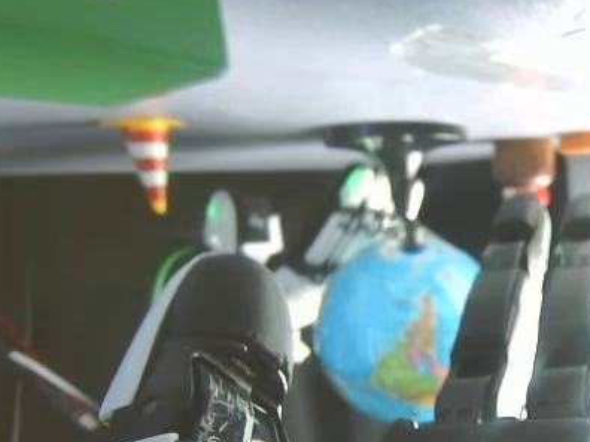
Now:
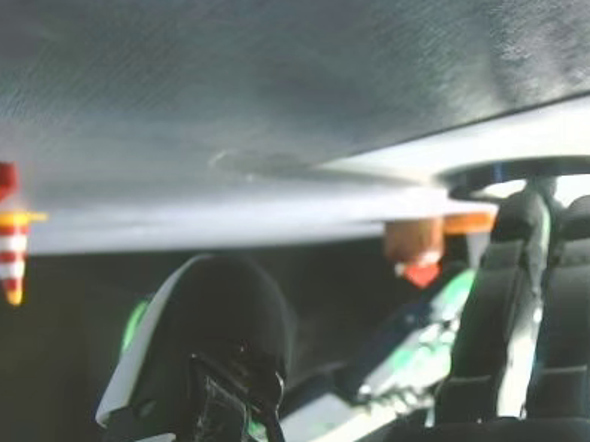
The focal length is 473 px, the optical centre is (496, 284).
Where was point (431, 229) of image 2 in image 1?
[544, 150]
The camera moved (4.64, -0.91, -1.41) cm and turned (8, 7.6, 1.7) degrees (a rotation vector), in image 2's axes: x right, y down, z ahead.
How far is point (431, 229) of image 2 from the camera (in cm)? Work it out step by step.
Same point in image 1: (544, 150)
Lens distortion: small
With the camera's turn undone = (544, 150) rotated by (-8, -7.6, -1.7) degrees = (478, 219)
Parallax in x = 478 - 431 = 47 px
Pixels from centre = 478 - 496 = -18 px
Depth = (focal length * move right - pixels from centre * move ahead) / parallax = (473 * 4.64 - (-18) * (-1.41)) / 47 = (2194.72 - 25.38) / 47 = 2169.34 / 47 = 46.2 cm
